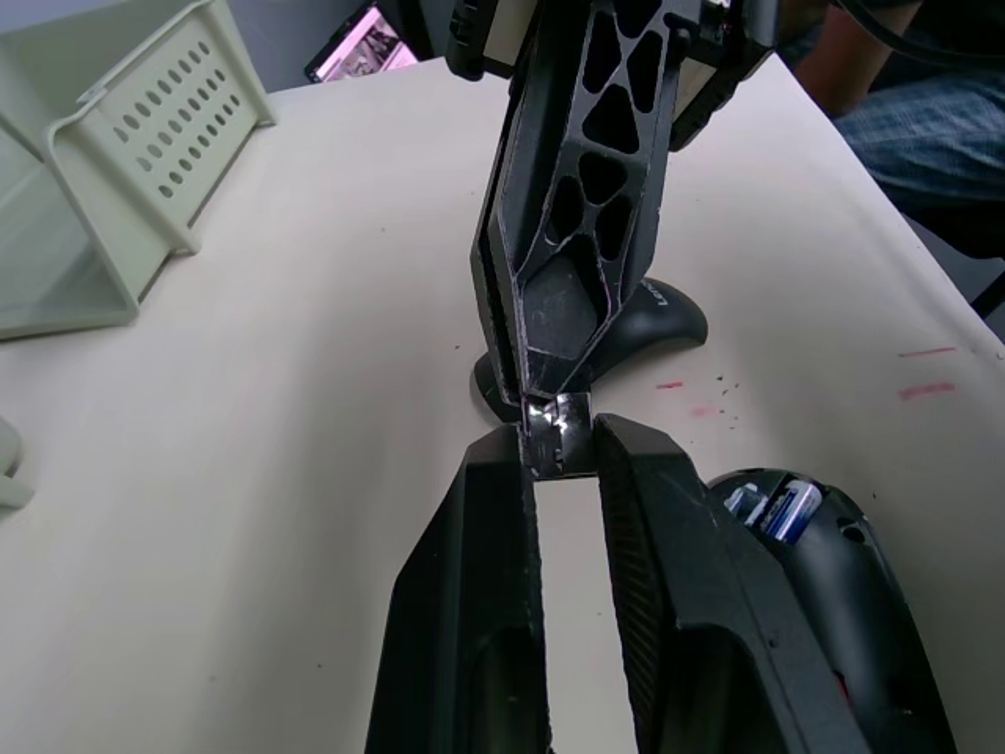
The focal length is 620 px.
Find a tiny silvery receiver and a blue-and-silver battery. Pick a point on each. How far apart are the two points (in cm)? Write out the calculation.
Tiny silvery receiver: pixel (551, 435), depth ≈ 9.6 cm
Blue-and-silver battery: pixel (773, 505), depth ≈ 20.2 cm
Gap across the image ≈ 8.7 cm
Depth gap = 20.2 − 9.6 = 10.6 cm
Total distance = √(gap across the image² + depth gap²) = √(8.7² + 10.6²) = 13.7 cm
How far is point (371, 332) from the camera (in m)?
0.35
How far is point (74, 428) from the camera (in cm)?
35.3
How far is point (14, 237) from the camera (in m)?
0.54
